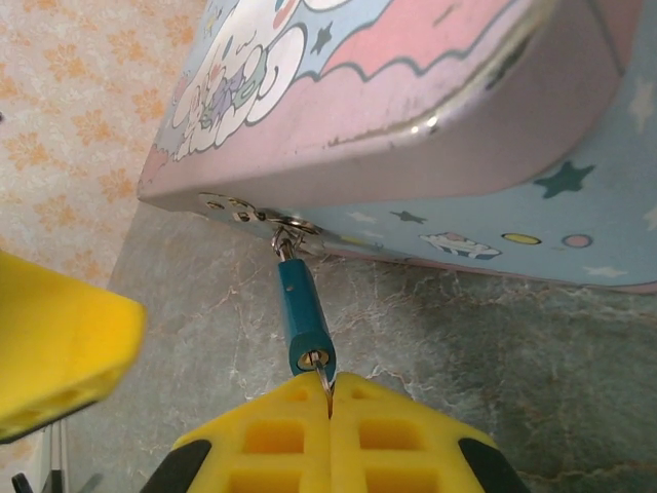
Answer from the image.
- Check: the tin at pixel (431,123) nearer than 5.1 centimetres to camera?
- Yes
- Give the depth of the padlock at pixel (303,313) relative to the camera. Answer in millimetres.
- Around 94 millimetres
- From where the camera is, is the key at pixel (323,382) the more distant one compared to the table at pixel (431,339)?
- No
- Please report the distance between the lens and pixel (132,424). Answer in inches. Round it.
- Around 12 inches
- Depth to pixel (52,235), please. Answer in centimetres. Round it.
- Around 60 centimetres
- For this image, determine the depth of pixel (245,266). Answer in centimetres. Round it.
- Around 24 centimetres
